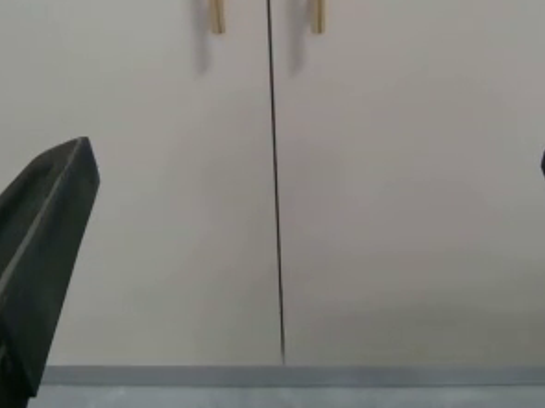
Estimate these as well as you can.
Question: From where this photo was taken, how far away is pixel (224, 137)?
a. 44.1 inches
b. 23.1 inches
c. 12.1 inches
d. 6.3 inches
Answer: b

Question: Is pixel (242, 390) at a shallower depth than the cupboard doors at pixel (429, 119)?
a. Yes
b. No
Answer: b

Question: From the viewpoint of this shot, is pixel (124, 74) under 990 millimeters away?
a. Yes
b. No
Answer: a

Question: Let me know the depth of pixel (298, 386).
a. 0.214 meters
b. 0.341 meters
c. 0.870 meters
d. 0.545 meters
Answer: c

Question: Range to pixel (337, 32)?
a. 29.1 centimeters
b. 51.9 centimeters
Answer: b

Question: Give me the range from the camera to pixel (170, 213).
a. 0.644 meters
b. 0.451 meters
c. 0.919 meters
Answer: a

